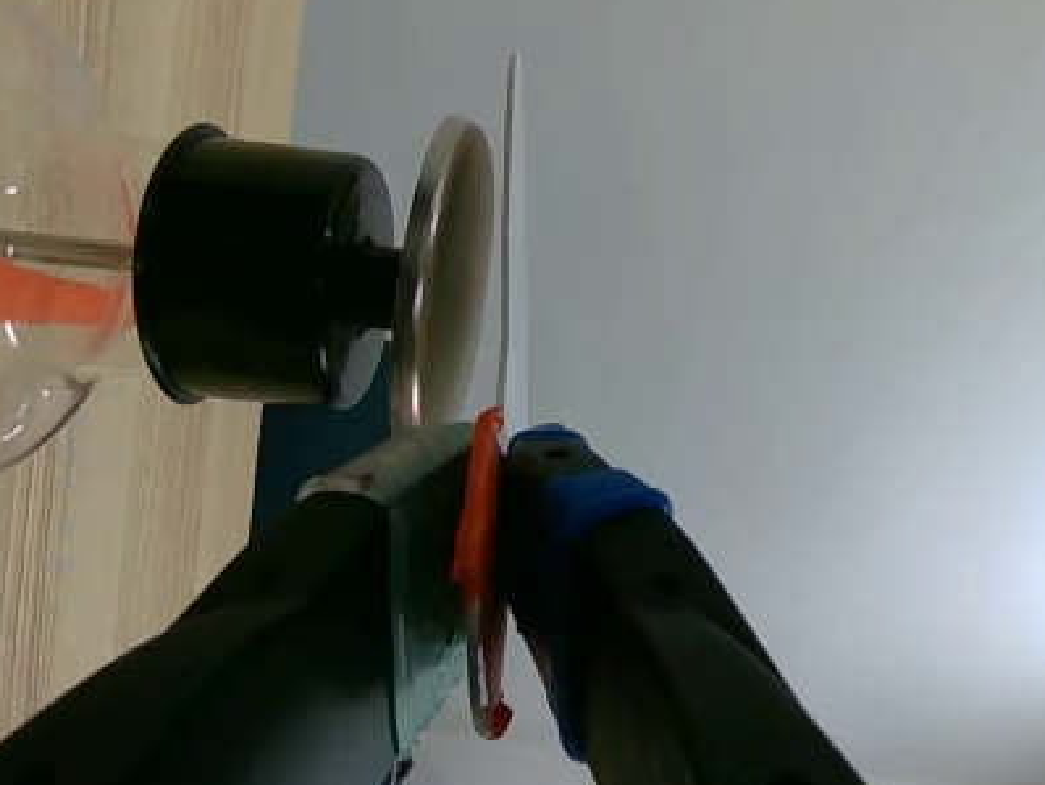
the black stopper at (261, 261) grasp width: 3.4 cm.
